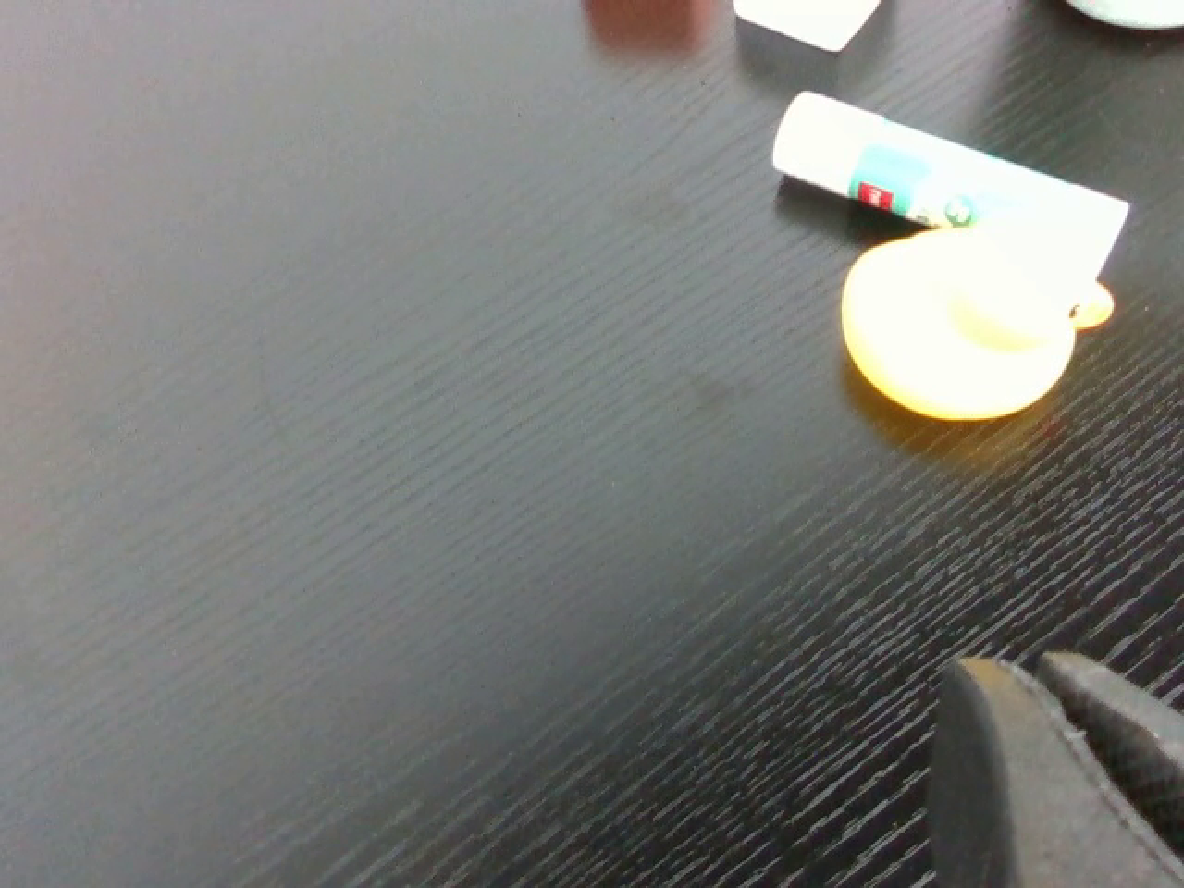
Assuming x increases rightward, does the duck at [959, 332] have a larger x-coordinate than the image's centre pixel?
yes
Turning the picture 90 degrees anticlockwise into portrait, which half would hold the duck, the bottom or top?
top
